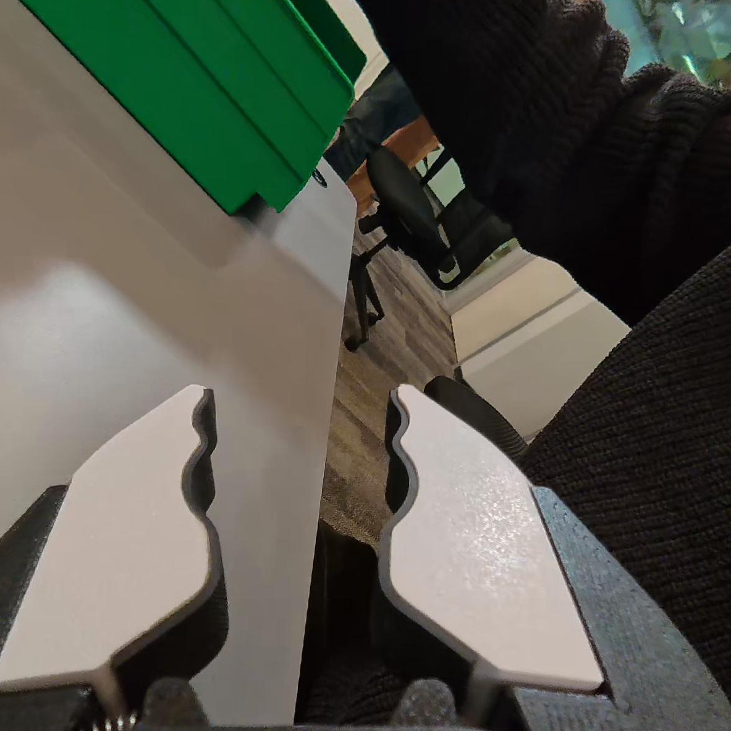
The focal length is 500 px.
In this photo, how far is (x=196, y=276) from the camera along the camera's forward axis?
25.2 centimetres

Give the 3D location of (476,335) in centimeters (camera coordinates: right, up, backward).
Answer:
(75.7, 17.7, -373.0)

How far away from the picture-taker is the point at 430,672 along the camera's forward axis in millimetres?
66

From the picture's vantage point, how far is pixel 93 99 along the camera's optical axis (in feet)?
0.88

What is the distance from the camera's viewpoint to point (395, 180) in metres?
2.05

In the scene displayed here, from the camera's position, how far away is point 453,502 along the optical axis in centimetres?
8.7

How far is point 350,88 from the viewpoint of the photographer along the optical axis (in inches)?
10.83

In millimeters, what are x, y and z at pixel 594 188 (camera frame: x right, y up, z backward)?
(155, 118, -389)

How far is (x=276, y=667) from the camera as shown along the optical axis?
155 mm

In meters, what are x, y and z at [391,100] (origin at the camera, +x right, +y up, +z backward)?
(0.079, 1.023, -2.153)

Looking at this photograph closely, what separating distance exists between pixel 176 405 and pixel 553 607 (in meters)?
0.09

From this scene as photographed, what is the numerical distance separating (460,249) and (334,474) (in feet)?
3.43

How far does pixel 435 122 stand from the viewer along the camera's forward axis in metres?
0.41

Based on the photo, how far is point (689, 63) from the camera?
5.03 meters

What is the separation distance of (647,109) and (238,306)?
0.997 feet
